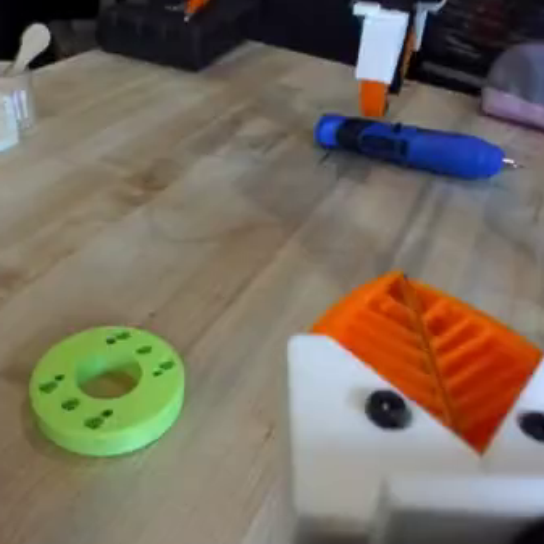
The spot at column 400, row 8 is 178 millimetres above the table.
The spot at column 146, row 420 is 22 millimetres above the table.
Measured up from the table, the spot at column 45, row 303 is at 0 millimetres.
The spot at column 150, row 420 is 21 millimetres above the table.
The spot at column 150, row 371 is 22 millimetres above the table.
